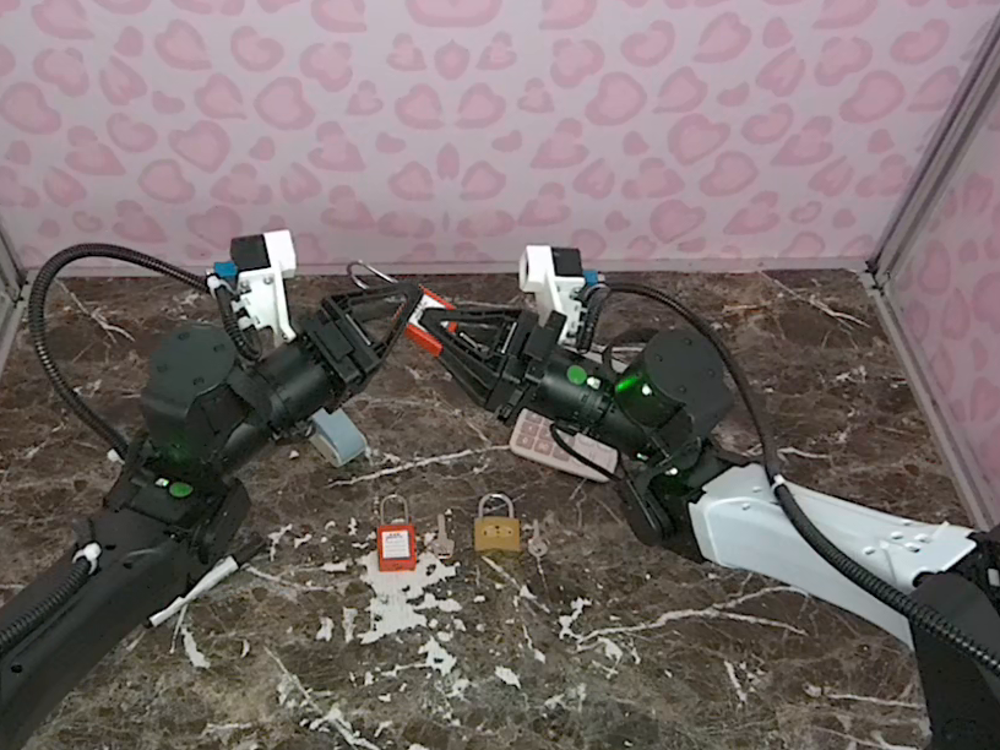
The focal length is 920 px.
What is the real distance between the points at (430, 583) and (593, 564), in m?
0.172
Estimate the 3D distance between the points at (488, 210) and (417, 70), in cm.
22.6
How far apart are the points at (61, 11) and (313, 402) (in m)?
0.588
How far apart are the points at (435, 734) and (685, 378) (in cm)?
43.6
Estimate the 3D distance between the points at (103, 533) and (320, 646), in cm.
39.4
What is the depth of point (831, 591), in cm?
56.6
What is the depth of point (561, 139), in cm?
111.5
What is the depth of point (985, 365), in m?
1.084
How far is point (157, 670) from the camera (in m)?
0.889
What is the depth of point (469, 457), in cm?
104.3
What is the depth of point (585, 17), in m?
0.993
